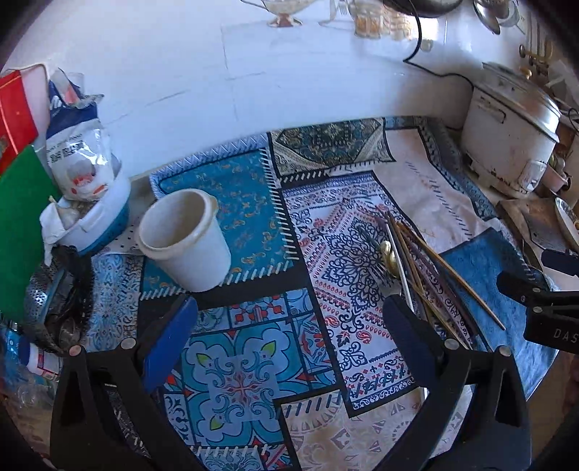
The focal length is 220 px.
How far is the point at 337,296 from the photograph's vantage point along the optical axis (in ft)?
0.782

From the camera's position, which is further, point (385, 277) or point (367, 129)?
point (367, 129)

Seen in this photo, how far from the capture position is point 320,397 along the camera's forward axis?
170 millimetres

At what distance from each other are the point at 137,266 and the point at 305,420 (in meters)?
0.301

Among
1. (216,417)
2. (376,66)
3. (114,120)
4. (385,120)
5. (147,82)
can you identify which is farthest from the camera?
(385,120)

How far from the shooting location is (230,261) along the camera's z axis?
27.6 centimetres

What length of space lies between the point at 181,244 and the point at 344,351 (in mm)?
189

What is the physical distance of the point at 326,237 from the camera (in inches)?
11.27

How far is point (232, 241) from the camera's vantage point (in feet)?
0.969

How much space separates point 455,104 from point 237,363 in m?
0.673

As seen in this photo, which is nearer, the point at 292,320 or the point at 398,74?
the point at 292,320

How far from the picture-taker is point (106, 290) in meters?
0.244

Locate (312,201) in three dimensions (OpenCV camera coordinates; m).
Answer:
(0.034, -0.047, 0.330)

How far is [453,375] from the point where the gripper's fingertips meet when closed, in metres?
0.101

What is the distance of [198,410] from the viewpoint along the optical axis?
0.160m

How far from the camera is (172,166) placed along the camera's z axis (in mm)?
343

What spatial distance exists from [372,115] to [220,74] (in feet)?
0.978

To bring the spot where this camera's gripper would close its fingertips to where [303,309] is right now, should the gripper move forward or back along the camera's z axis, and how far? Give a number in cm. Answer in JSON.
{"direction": "forward", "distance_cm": 10.2}

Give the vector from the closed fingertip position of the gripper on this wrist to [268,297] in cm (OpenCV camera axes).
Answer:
(-2.4, 3.7, 10.9)

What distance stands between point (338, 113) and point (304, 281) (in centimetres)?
31.6

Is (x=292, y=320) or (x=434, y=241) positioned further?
(x=434, y=241)

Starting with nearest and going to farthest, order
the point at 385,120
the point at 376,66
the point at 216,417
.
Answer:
1. the point at 216,417
2. the point at 376,66
3. the point at 385,120

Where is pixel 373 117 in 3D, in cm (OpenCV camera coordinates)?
(17.1, -23.7, 38.8)

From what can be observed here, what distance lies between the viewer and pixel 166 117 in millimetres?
299

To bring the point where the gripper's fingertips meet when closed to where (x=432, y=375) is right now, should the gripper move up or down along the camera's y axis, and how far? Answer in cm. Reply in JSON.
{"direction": "down", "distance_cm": 1.6}

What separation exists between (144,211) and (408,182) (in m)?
0.476

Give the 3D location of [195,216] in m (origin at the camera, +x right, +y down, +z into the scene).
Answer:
(-0.104, -0.018, 0.230)
